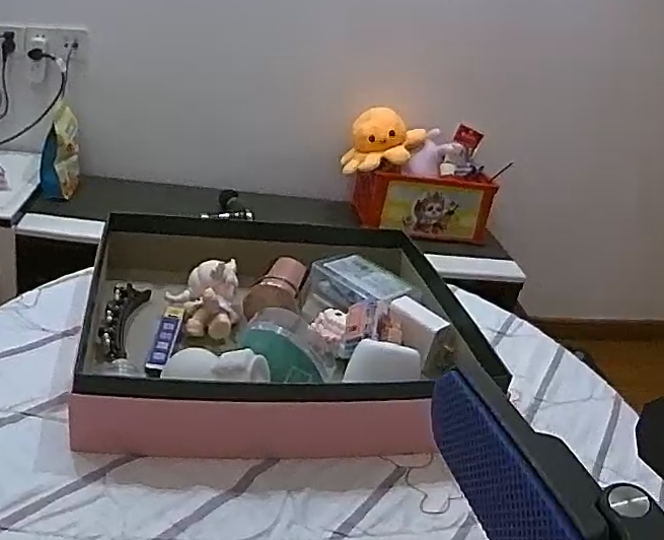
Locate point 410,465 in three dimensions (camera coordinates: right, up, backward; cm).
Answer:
(5.7, -12.9, -40.2)

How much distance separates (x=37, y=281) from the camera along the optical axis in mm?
1308

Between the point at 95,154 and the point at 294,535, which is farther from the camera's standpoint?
the point at 95,154

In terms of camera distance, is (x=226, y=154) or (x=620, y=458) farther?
(x=226, y=154)

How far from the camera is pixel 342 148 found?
1.656m

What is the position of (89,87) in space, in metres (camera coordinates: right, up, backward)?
(-0.614, 0.467, -1.468)

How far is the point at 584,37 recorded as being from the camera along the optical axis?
1627 millimetres

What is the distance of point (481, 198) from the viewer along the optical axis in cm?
153.6

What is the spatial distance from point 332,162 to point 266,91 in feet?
0.861

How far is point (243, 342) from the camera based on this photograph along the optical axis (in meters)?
0.417

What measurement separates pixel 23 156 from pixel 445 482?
142.9 cm

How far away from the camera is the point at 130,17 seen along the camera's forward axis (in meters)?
1.406

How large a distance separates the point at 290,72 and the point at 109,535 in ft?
4.591

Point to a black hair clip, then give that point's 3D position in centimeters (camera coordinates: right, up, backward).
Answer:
[118, 318], at (-16.4, -4.0, -46.6)

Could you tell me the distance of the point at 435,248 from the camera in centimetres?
152.7

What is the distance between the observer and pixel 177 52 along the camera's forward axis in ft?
4.817

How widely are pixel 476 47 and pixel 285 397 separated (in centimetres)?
145.7

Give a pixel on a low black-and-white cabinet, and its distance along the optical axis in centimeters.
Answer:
(467,267), 146.7 centimeters

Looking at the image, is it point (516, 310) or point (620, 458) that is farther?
point (516, 310)
